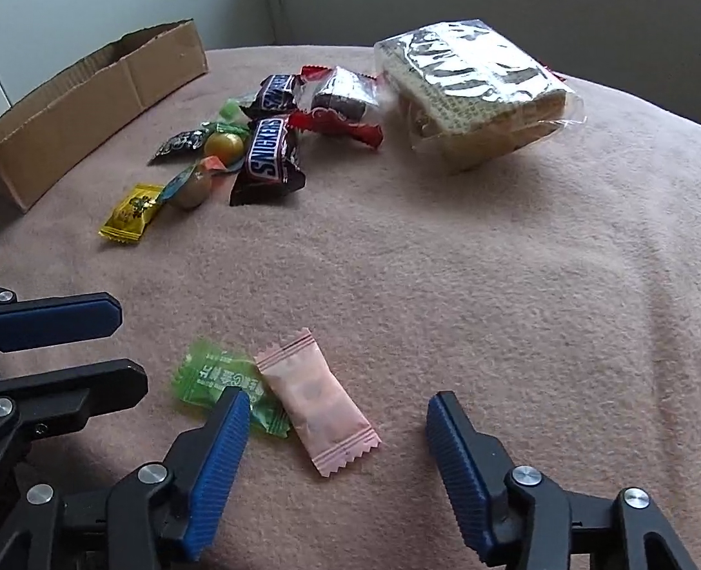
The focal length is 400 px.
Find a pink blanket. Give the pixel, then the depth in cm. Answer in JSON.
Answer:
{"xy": [557, 289], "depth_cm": 14.8}

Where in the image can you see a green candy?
(220, 382)

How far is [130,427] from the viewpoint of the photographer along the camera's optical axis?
0.416ft

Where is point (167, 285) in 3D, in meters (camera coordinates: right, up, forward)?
(-0.085, 0.000, 0.170)

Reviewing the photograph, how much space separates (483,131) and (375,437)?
0.15 m

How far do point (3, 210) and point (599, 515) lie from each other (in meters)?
0.43

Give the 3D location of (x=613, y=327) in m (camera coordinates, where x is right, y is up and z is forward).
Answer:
(0.105, -0.016, 0.132)

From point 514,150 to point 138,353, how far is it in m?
0.23

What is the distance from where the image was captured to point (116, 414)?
0.426 ft

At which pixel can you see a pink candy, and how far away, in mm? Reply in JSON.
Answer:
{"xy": [316, 413], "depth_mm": 123}

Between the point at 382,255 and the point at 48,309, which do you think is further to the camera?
the point at 382,255

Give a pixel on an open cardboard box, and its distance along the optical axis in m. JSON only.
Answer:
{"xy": [87, 108], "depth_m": 0.258}

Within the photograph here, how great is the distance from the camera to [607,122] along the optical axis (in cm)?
23.5

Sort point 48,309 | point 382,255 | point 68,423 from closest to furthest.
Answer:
point 68,423 < point 48,309 < point 382,255

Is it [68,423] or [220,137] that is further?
[220,137]

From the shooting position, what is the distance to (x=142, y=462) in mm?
118

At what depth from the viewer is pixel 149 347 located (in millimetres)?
150

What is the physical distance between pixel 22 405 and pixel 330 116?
0.20m

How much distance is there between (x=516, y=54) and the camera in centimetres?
19.4

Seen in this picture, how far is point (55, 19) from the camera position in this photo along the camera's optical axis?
1.098 feet

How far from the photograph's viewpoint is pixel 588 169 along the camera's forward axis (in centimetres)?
20.0
